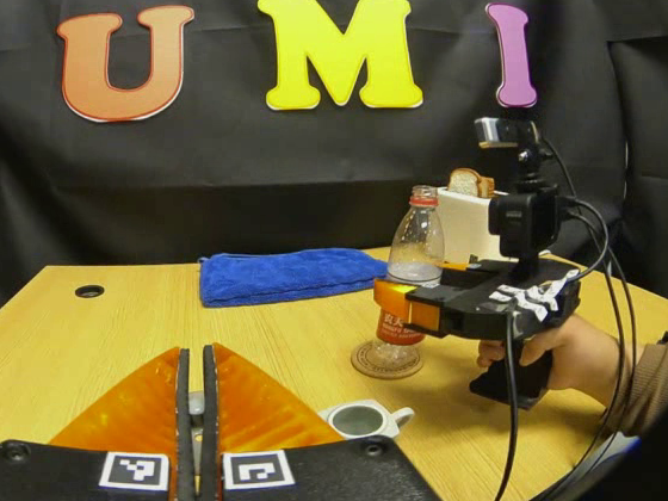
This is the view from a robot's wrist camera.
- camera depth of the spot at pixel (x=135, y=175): 65.8cm
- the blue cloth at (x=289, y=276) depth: 62.9cm
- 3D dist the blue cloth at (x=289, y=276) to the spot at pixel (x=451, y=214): 35.2cm
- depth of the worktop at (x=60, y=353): 37.5cm
